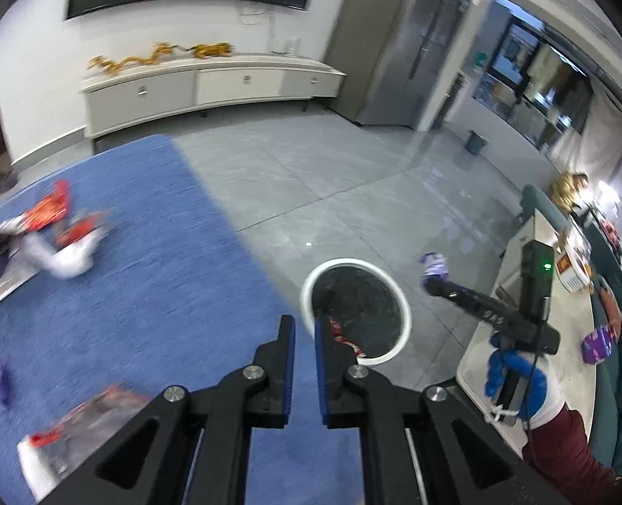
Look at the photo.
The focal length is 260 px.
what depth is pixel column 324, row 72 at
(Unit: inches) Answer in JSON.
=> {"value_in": 62.3}
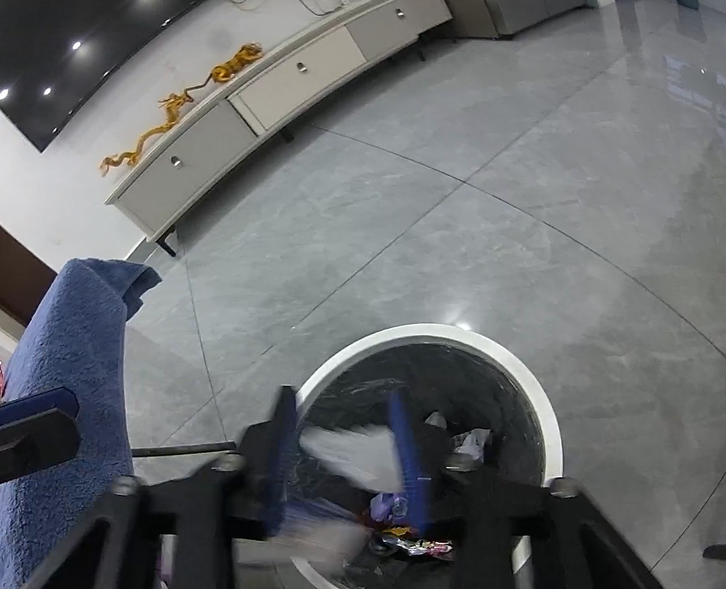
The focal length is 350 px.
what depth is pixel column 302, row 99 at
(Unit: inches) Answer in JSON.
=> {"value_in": 51.2}
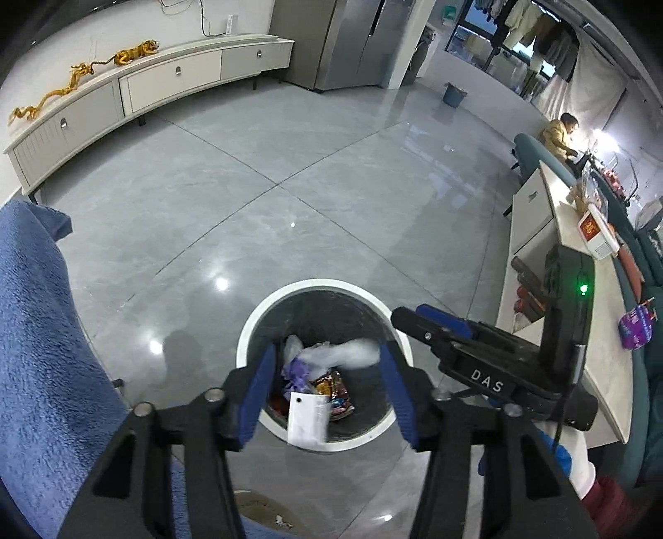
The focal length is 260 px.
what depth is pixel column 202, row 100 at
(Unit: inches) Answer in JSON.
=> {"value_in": 45.0}
